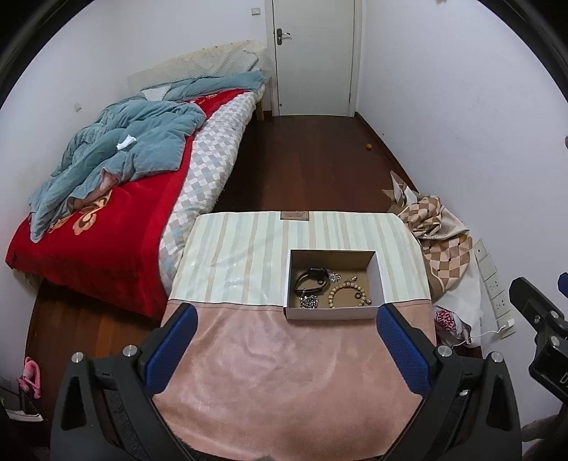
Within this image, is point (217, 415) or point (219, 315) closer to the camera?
point (217, 415)

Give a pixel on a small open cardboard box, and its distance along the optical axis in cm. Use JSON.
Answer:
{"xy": [376, 280], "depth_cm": 39.0}

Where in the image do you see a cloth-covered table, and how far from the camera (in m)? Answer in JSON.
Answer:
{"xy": [284, 361], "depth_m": 0.350}

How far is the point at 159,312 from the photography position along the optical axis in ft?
1.835

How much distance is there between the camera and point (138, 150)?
62.7cm

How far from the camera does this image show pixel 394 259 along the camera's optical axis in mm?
472

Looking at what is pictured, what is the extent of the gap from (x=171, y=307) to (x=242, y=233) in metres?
0.250

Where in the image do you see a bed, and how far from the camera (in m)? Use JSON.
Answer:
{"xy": [117, 198], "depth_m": 0.577}

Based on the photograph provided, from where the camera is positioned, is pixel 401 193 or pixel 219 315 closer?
pixel 219 315

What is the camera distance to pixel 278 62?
1.631 metres

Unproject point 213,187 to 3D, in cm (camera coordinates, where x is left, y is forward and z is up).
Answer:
(24.1, 67.6, 17.6)

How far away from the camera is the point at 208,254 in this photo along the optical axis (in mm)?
499

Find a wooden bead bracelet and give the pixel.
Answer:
[346, 292]

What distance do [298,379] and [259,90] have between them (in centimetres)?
186.5

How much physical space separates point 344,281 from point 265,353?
22.0 cm

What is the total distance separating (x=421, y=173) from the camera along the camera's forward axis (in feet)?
3.654

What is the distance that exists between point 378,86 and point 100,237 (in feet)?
6.932

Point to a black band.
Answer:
[310, 278]

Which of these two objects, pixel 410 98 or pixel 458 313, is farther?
pixel 410 98

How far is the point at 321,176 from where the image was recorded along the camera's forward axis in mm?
1411

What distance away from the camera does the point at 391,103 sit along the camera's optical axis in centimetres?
129.7

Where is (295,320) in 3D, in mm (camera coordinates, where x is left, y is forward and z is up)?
(-19, 399, -152)
